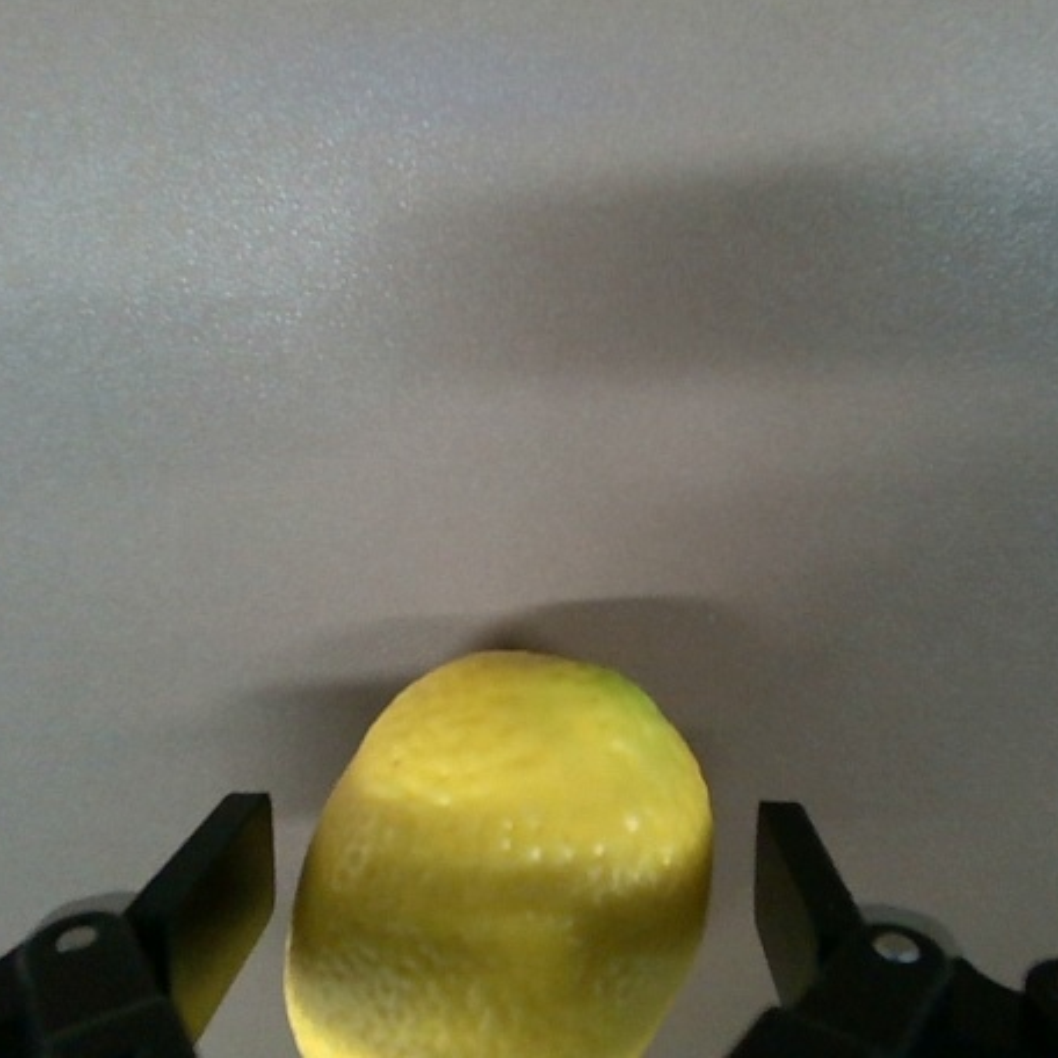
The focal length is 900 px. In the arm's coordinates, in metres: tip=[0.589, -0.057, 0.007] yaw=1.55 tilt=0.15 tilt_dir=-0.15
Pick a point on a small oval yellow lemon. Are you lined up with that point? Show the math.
Small oval yellow lemon: pixel (502, 871)
Going straight down, the gripper lands at: (519, 818)
Error right in the image ≈ 0.002 m
Error up in the image ≈ 0.026 m (measured in the arm's xy plane; from this camera angle, the point appears below the landing spot)
Image right, in the arm's axes = (cos(yaw), sin(yaw)) = (cos(1.55), sin(1.55)) = (0.021, 1.000)
Image up, in the arm's axes = (-sin(yaw), cos(yaw)) = (-1.000, 0.021)
Move = error right · image right + error up · image up = 0.002 · (0.021, 1.000) + 0.026 · (-1.000, 0.021) = (-0.026, 0.003) m
Target = tip + move = (0.589, -0.057) + (-0.026, 0.003) = (0.563, -0.054) m
Length of the move = √((-0.026)² + 0.003²) = 0.026 m
Lined up (within 0.02 m)? 0.026 ≥ 0.02, so no
